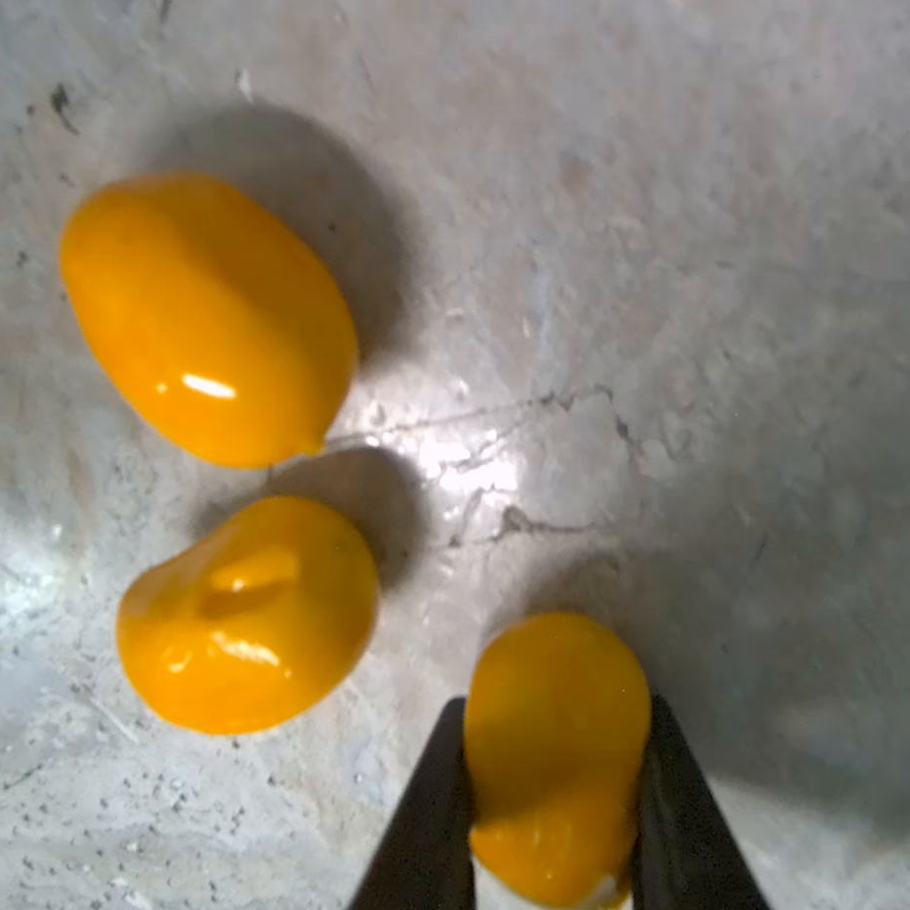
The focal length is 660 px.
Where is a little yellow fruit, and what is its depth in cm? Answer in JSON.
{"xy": [560, 688], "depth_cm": 7.7}
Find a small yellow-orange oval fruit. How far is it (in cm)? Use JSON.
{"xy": [245, 622], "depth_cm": 8.4}
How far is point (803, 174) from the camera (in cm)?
7.6
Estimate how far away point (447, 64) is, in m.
0.08
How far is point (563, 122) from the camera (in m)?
0.08
